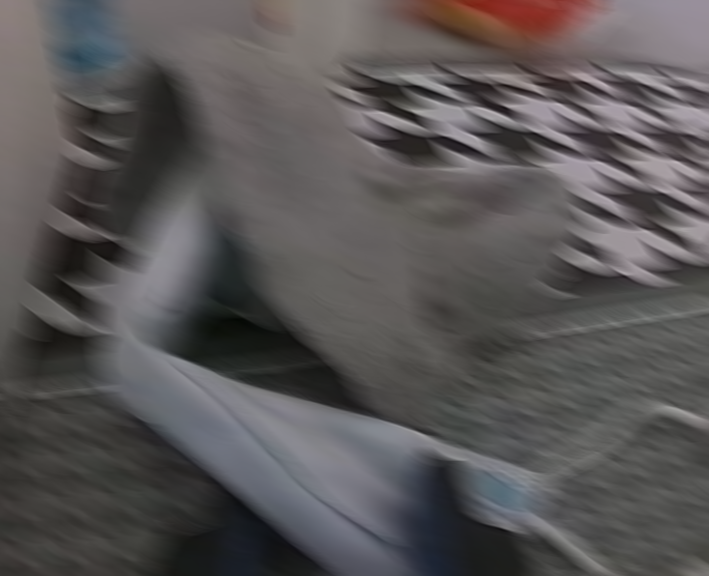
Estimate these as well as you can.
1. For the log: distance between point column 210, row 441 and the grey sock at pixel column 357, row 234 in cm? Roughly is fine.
~5 cm.
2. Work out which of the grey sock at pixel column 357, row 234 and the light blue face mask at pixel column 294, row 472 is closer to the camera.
The light blue face mask.
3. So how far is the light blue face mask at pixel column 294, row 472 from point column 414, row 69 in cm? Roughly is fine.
~19 cm.
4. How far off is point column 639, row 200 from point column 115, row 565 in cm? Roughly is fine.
~19 cm.
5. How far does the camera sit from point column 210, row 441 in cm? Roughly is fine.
~9 cm.
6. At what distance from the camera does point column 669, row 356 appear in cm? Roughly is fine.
~16 cm.
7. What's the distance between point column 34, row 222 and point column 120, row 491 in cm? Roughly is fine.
~8 cm.
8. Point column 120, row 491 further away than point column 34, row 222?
Nope.
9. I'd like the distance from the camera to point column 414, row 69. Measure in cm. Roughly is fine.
~24 cm.
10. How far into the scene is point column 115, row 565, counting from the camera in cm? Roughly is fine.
~11 cm.
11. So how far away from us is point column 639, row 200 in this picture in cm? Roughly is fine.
~20 cm.
